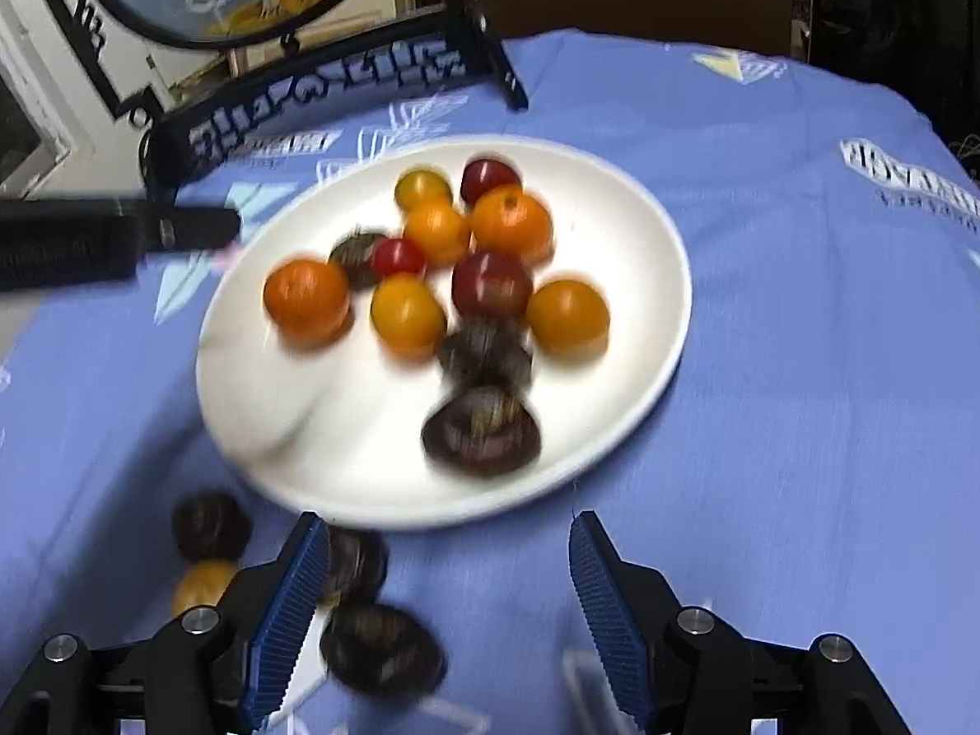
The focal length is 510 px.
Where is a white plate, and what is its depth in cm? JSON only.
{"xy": [322, 429], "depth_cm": 23.7}
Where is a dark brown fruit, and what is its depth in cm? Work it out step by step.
Position in the image: (482, 432)
Endpoints: (437, 461), (526, 410)
Size in the image = sqrt((526 - 437)**2 + (461 - 410)**2) = 103 px
Real size ~ 4.0 cm
Distance = focal length * real size / size in the image = 510 * 4.0 / 103 = 19.8 cm
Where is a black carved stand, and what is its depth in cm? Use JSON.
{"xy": [436, 46], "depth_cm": 40.5}
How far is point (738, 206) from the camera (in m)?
0.263
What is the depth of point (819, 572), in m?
0.151
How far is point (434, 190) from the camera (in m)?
0.281
